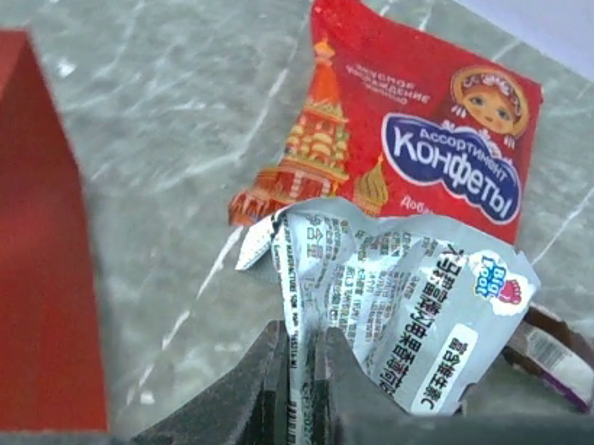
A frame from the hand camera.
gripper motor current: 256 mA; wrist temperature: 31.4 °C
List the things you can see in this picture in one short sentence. There is a red packet, a silvery wrapper at the gripper, part of a dark wrapper, and a red object at the left edge, all over a grey marbled surface.
Is the point at 429,225 set back farther from the camera than the large red packet seen at 435,158? No
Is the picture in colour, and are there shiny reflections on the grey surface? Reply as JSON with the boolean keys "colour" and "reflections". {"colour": true, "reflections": true}
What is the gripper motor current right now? The gripper motor current is 256 mA.
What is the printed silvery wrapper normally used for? Packaging a product
Determine the distance from the crumpled silvery wrapper seen at 400,309 to the large red packet seen at 435,158. Report lengths in cm. A rough figure will do. Answer in a sentence. Taking depth into account, the crumpled silvery wrapper seen at 400,309 and the large red packet seen at 435,158 are 25 cm apart.
